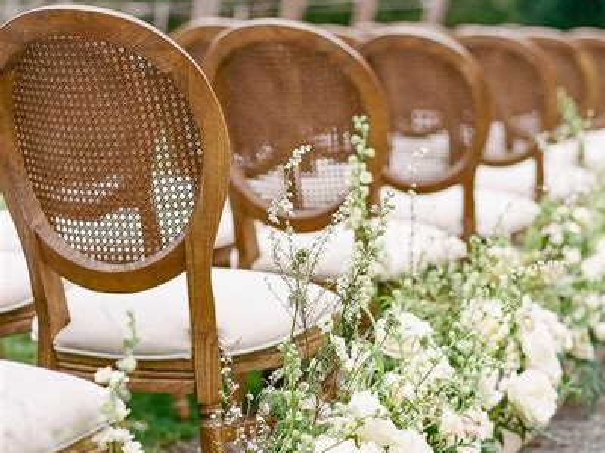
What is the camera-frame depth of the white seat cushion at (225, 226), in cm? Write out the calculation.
Edges: (228, 198), (218, 248)
Physical size across the view: about 14.4 cm
Size in the image = sqrt((228 - 218)^2 + (248 - 198)^2) = 51 px
Focal length: about 1250 px
Distance from the camera = focal length * physical size / size in the image = 1250 * 14.4 / 51 = 352.9 cm
